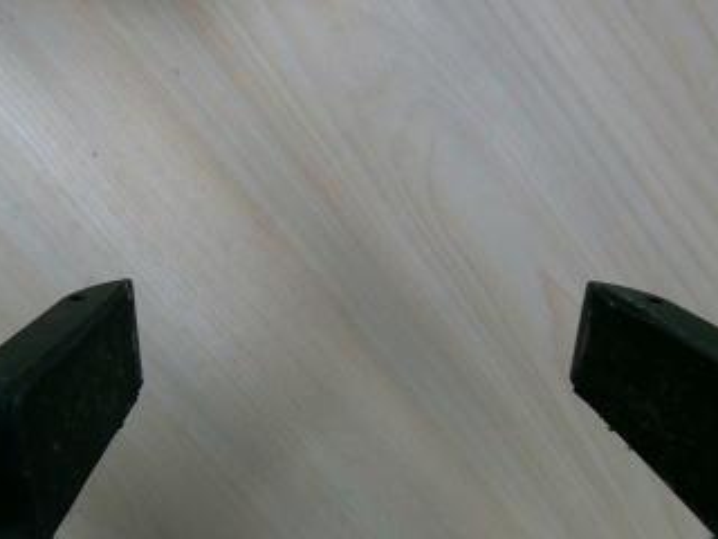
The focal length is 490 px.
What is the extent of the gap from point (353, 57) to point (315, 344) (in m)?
0.11

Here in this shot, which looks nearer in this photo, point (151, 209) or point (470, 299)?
point (151, 209)

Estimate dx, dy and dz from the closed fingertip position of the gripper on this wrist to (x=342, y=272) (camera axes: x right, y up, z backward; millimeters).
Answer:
(-5, 5, -78)

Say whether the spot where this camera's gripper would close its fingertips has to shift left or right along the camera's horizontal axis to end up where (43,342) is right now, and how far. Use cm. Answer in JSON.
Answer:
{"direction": "left", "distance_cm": 4.3}

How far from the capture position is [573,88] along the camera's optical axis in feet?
0.63

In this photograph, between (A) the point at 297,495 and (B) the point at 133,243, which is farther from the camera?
(A) the point at 297,495

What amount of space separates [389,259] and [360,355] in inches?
1.60

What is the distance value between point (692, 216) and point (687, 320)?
15.4 centimetres

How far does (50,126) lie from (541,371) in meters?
0.21

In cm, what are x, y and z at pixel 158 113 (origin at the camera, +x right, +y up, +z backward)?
(-7.4, 5.7, -17.2)

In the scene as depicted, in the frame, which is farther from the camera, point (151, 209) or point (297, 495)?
point (297, 495)

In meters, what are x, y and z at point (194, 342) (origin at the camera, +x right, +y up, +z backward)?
(-0.065, -0.029, -0.188)

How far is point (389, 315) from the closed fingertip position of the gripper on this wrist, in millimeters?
85

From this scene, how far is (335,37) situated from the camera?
17.7cm

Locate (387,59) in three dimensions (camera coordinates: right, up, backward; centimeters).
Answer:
(1.0, 7.7, -18.1)

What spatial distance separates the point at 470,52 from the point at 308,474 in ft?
0.58

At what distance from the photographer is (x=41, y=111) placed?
0.547ft

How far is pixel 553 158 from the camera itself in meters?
0.20

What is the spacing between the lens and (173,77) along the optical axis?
0.17 m

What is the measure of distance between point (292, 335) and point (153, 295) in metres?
0.06

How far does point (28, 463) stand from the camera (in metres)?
0.06

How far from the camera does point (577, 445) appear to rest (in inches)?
8.53

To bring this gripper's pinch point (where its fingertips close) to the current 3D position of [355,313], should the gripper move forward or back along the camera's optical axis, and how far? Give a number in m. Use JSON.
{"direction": "forward", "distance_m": 0.081}

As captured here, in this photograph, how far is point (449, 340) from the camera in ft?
0.66

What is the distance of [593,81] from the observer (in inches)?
7.56
